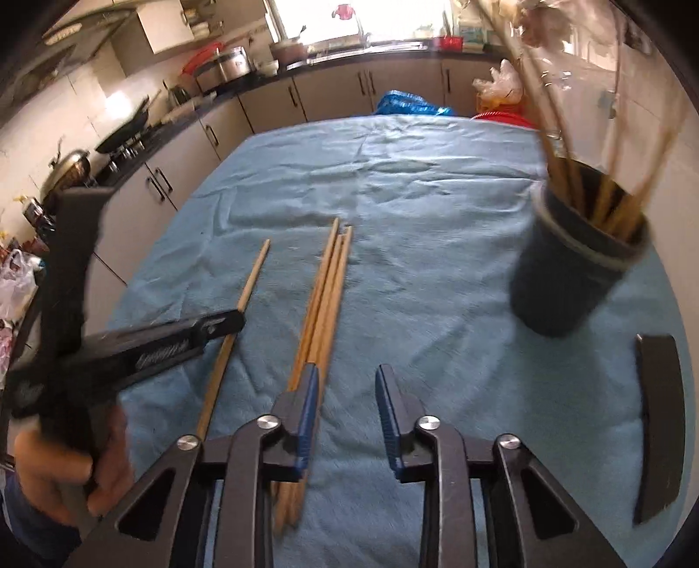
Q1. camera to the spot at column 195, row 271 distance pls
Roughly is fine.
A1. about 10 in

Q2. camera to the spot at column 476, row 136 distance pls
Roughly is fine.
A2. about 12 in

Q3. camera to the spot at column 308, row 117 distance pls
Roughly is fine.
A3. about 47 in

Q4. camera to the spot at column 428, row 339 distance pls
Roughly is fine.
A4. about 7 in

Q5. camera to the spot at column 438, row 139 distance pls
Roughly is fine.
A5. about 13 in

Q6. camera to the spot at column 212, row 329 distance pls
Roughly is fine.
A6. about 7 in

